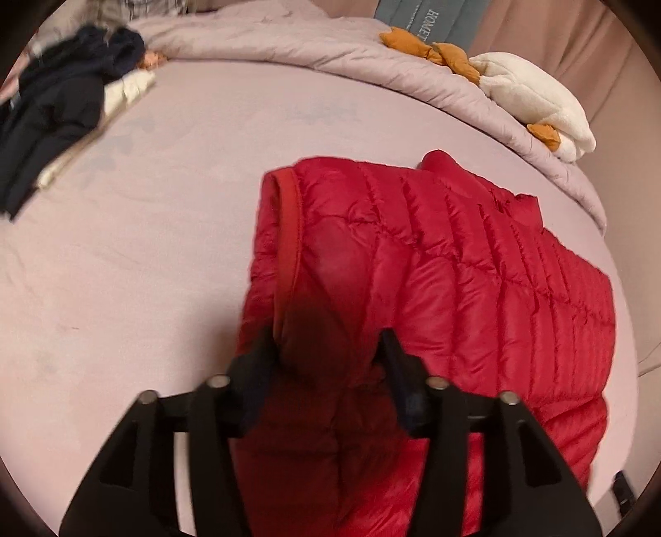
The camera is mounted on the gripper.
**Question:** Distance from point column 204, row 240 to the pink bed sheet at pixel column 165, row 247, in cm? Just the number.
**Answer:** 3.3

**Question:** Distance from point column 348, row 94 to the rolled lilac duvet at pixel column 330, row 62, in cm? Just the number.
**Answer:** 12.4

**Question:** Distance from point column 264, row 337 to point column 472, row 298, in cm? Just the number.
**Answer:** 11.1

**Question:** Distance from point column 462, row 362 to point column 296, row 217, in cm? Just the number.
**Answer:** 11.0

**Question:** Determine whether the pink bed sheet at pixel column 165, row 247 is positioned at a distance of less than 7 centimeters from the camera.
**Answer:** No

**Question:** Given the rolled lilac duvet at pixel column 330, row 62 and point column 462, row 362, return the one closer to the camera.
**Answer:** point column 462, row 362

